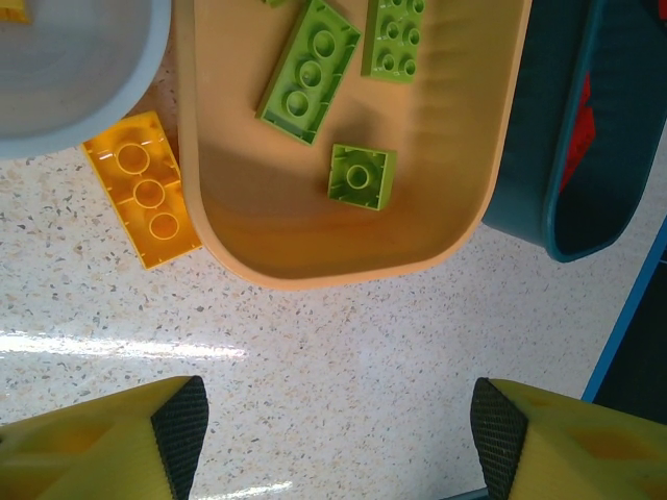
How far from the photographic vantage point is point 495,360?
404 mm

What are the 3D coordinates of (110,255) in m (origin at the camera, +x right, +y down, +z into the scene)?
(-0.107, 0.003, 0.195)

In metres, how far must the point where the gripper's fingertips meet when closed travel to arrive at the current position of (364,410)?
0.251

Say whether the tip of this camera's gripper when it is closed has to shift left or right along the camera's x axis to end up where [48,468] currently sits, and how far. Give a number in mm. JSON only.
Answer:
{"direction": "left", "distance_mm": 41}

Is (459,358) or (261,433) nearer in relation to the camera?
(261,433)

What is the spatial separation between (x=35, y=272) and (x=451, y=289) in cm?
27.9

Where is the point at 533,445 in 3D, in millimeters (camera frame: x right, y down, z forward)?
(33, 32, 65)

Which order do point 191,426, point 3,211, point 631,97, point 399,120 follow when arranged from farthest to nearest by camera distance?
point 631,97 > point 399,120 > point 3,211 > point 191,426

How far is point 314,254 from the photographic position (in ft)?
0.661

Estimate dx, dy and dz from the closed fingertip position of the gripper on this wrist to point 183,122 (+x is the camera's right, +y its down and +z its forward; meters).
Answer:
(-0.050, -0.076, 0.039)

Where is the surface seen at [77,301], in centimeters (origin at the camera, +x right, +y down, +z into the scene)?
(-12.3, 2.5, 19.3)

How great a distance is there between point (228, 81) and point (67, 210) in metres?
0.095

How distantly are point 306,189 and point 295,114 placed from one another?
0.044m

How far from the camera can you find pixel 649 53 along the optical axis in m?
0.296

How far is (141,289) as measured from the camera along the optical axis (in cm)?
20.7

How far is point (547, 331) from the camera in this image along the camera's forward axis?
1.447 feet

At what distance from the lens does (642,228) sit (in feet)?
1.593

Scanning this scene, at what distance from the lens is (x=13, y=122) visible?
12.8cm

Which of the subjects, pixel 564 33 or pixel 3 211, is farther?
pixel 564 33

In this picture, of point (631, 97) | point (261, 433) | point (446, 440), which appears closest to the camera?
point (261, 433)

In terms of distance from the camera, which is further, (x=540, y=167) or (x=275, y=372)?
(x=275, y=372)

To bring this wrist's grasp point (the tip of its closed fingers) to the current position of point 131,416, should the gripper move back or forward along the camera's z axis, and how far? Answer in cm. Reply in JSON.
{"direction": "back", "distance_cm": 2.4}

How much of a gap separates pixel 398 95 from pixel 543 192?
10.1 cm

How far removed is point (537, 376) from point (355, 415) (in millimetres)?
257

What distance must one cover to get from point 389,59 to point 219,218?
0.129 metres

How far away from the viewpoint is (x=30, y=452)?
6.0 cm

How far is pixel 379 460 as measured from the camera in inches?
14.00
